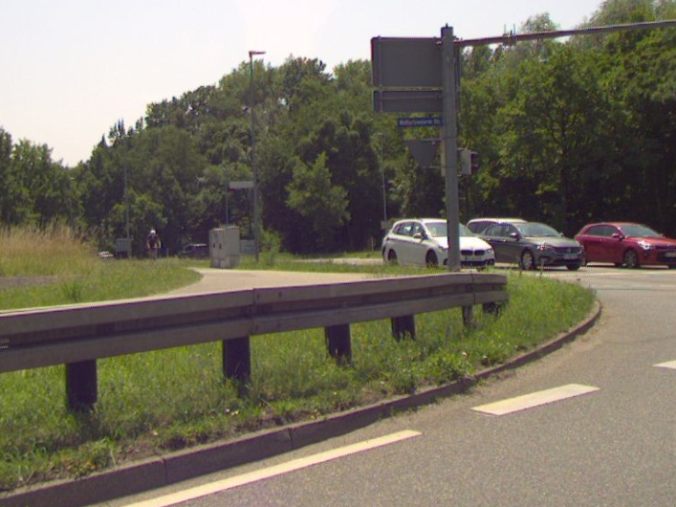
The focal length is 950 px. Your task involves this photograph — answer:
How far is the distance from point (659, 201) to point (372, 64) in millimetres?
47291

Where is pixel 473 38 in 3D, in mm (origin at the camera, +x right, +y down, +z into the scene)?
(2982, -4677, 21822)

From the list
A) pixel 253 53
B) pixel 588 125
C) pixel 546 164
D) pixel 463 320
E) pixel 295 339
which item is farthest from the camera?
pixel 546 164

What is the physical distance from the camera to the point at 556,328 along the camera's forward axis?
1013 cm

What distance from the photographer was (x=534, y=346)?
30.0 feet

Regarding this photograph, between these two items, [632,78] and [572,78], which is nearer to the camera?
[572,78]

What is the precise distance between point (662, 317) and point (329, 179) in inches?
2520

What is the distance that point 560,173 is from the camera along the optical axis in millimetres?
54376

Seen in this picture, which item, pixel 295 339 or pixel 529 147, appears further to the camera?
pixel 529 147

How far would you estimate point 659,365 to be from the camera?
8.95 m

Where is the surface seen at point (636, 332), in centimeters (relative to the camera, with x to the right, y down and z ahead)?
(330, 83, 1139)

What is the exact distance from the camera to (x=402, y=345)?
26.9 ft

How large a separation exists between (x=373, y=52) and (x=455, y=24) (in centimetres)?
192

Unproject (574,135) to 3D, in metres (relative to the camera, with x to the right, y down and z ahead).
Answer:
(12.30, -6.10, 52.48)

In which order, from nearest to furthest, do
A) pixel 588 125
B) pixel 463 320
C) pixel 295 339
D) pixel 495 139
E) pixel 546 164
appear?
pixel 295 339
pixel 463 320
pixel 588 125
pixel 546 164
pixel 495 139

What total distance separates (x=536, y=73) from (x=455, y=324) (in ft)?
143

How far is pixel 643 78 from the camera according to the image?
52.8 m

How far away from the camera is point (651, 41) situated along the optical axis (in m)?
62.6

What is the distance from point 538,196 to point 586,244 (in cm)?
3216

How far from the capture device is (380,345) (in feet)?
27.1

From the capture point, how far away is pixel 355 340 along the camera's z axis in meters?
8.38

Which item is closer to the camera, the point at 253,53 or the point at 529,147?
the point at 253,53

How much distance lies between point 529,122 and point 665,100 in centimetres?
658
